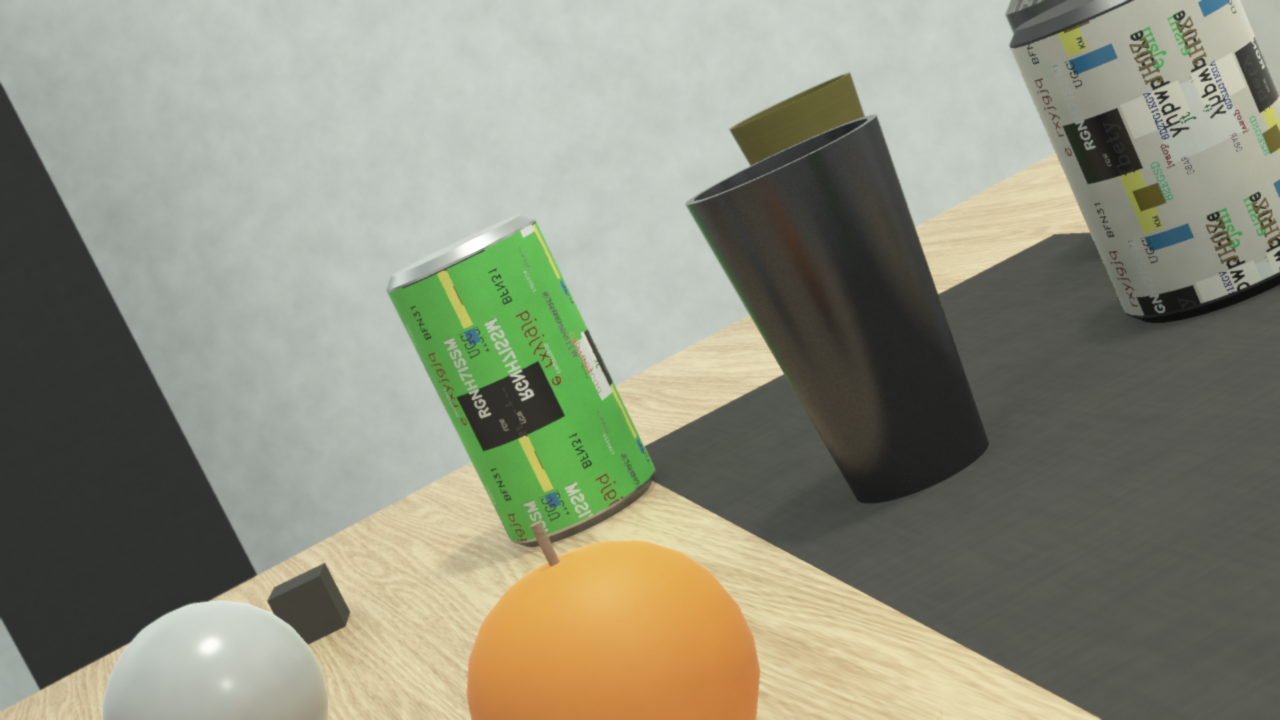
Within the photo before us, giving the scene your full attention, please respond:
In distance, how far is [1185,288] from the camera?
23.13 inches

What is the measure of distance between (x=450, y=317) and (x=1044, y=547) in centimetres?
30.2

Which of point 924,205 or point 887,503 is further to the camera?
point 924,205

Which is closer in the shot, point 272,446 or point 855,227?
point 855,227

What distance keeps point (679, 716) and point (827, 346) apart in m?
0.19

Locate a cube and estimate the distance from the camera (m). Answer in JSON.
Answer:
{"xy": [310, 604], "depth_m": 0.735}

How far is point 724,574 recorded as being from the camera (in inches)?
21.98

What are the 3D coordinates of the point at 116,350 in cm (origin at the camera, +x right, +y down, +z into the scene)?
(-84.8, -1.5, 288.6)

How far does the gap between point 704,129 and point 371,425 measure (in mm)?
812

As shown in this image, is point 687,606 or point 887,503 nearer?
point 687,606

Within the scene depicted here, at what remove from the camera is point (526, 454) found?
69.6 cm

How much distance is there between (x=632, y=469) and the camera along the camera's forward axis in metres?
0.71

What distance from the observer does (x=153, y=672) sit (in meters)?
0.51

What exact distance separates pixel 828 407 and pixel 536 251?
0.19 metres

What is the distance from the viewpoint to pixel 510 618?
1.268ft

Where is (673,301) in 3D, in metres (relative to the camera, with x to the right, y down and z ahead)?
(0.059, -0.103, 3.145)

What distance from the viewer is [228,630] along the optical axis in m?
0.52

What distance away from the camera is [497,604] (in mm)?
399
